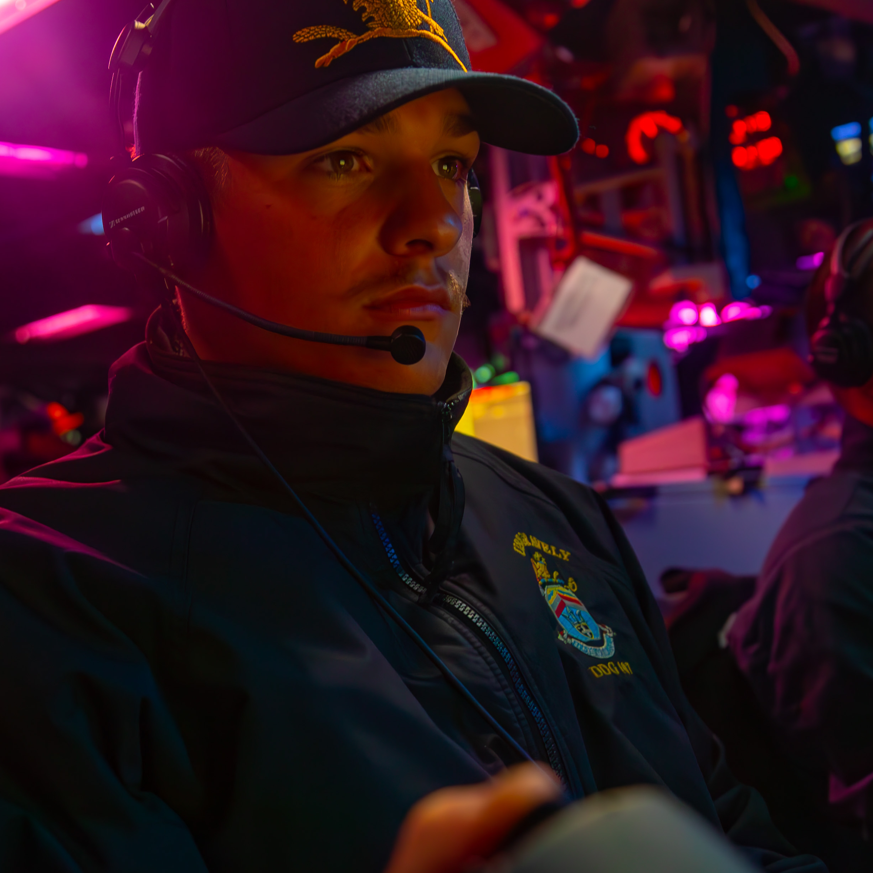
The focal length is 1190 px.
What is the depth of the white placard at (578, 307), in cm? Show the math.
Endpoints: (606, 267), (564, 348)
True span ≈ 24.2 cm
Span in the image = sqrt((606 - 564)^2 + (348 - 267)^2) = 91 px
Distance from the camera = focal length * true span / span in the image = 1190 * 24.2 / 91 = 316.5 cm
